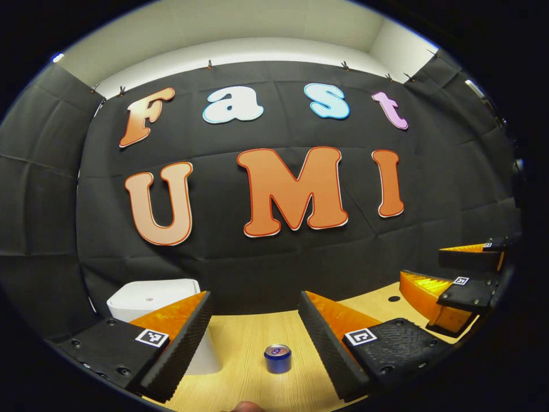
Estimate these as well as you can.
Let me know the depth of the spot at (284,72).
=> Approx. 649 millimetres.
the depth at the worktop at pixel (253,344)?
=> Approx. 414 millimetres.
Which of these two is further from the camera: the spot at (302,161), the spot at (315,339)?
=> The spot at (302,161).
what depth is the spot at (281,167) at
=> Approx. 616 millimetres.
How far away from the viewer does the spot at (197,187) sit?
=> Approx. 585 millimetres.
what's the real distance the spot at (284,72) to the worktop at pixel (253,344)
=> Approx. 1231 millimetres.
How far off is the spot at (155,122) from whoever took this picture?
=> Approx. 604 millimetres.
